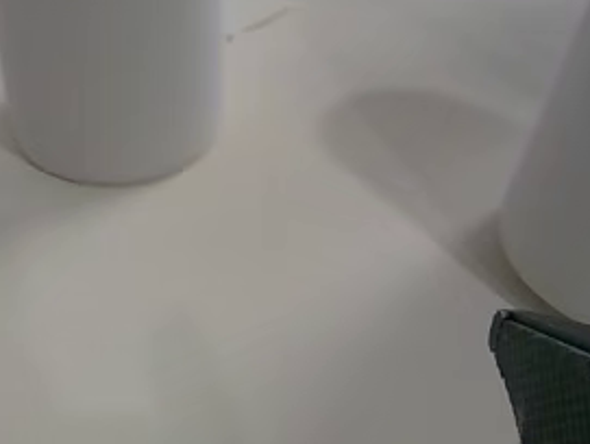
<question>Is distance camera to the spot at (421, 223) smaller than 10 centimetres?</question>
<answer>no</answer>
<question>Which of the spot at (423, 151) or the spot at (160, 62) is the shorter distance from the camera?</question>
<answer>the spot at (160, 62)</answer>
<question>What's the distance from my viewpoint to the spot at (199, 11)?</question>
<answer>23.1 centimetres</answer>
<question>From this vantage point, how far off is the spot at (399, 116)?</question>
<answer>29.4 centimetres</answer>
